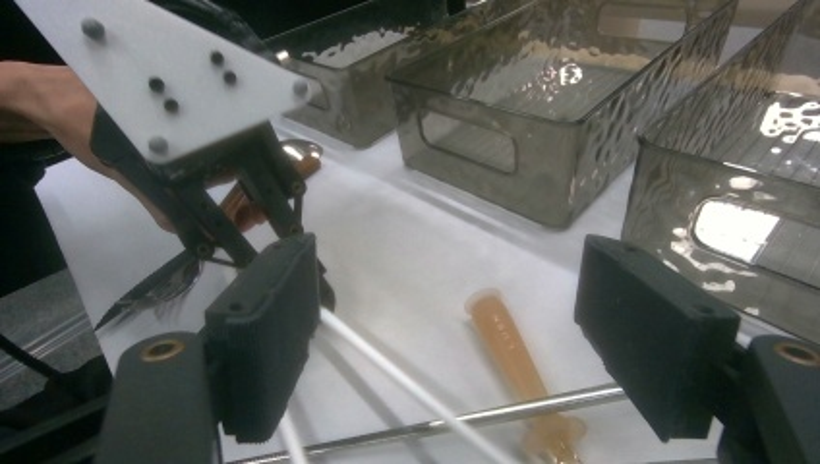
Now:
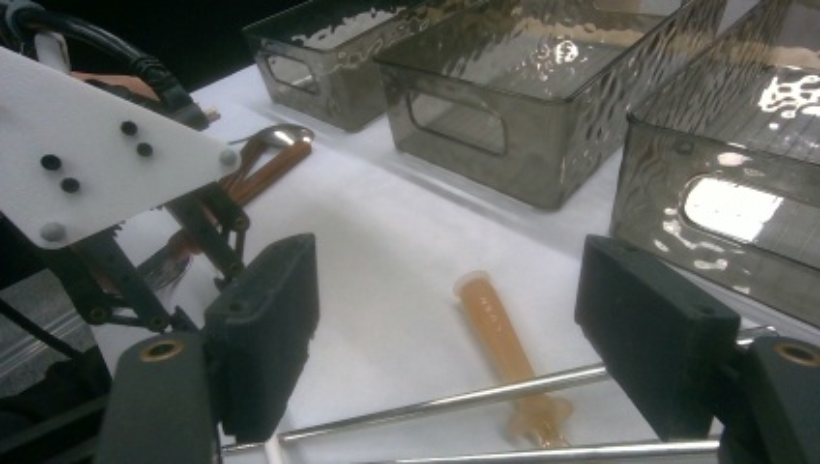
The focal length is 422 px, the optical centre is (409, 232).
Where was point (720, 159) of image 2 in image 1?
[732, 182]
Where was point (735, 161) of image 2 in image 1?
[746, 184]
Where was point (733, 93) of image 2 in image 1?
[737, 118]
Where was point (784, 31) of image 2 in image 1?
[785, 59]
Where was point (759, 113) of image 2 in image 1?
[761, 137]
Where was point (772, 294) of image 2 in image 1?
[783, 317]
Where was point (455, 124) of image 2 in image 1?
[465, 143]
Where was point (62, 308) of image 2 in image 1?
[58, 318]
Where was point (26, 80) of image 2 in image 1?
moved
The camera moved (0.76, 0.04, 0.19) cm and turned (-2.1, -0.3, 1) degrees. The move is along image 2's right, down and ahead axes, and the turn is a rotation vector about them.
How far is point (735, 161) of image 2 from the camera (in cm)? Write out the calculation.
Match in image 1: (746, 184)
Lens distortion: small
With the camera's turn undone = (746, 184) rotated by (2.1, 0.3, -1) degrees = (750, 162)
Shift in x = 750 - 735 = 15 px
Pixels from centre = 750 - 409 = 341 px
Depth = (focal length * move right - pixels from centre * move ahead) / shift = (422 * 0.76 - 341 * 0.19) / 15 = (320.72 - 64.79) / 15 = 255.93 / 15 = 17.1 cm
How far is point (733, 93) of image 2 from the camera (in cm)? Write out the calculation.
Match in image 1: (737, 118)
Lens distortion: small
With the camera's turn undone = (737, 118) rotated by (2.1, 0.3, -1) degrees = (742, 95)
Shift in x = 742 - 733 = 9 px, too small to triangulate
Depth by eye ≈ 30.5 cm
